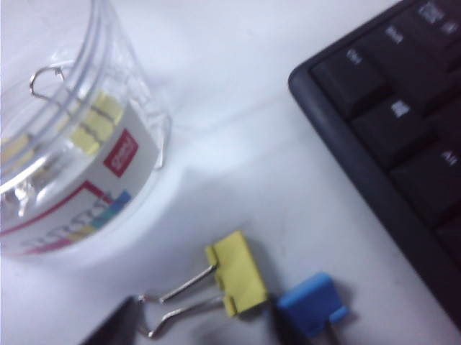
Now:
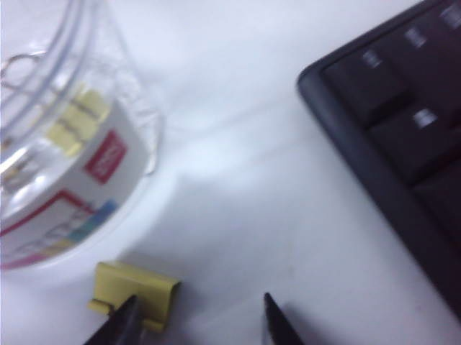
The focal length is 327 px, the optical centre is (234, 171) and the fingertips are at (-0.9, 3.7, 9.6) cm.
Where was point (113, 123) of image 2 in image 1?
[127, 124]
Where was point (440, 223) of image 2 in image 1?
[412, 203]
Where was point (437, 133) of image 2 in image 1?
[411, 121]
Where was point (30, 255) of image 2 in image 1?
[58, 240]
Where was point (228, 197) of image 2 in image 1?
[230, 188]
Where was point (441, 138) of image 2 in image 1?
[415, 126]
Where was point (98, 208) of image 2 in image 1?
[115, 198]
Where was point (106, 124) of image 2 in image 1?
[121, 125]
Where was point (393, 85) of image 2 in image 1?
[372, 80]
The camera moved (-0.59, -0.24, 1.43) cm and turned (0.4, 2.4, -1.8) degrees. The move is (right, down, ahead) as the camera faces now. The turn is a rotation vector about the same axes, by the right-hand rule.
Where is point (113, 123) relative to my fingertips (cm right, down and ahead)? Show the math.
In image 1: (127, 124)
Lens distortion: small
Without the rotation = (127, 124) rotated by (-0.4, -2.4, 1.8) degrees = (113, 122)
Disparity in y = 122 − 123 = -1 px, too small to triangulate
Estimated depth ≈ 8.9 cm
Right of the camera = (x − centre x) × depth / focal length = (113 − 234) × 8.9 / 327 = -3.3 cm
Down from the camera = (y − centre y) × depth / focal length = (123 − 171) × 8.9 / 327 = -1.3 cm
Offset = (right, down, depth) − fingertips = (-3.3, -1.3, 8.9) − (-0.9, 3.7, 9.6) = (-2.4, -5.0, -0.7) cm
Between the fingers? no
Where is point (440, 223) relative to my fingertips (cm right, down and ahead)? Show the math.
In image 1: (412, 203)
Lens distortion: small
Without the rotation = (412, 203) rotated by (-0.4, -2.4, 1.8) degrees = (394, 210)
Disparity in x = 394 − 440 = -46 px
Pixels from centre = 394 − 234 = 160 px
Depth = (focal length × move right − pixels from centre × move ahead) / disparity = (327 × (-0.59) − 160 × 1.43) / (-46) = (-192.93 − 228.8) / (-46) = -421.73 / (-46) = 9.2 cm
Right of the camera = (x − centre x) × depth / focal length = (440 − 234) × 9.2 / 327 = 5.8 cm
Down from the camera = (y − centre y) × depth / focal length = (223 − 171) × 9.2 / 327 = 1.5 cm
Offset = (right, down, depth) − fingertips = (5.8, 1.5, 9.2) − (-0.9, 3.7, 9.6) = (6.7, -2.2, -0.4) cm
Between the fingers? no
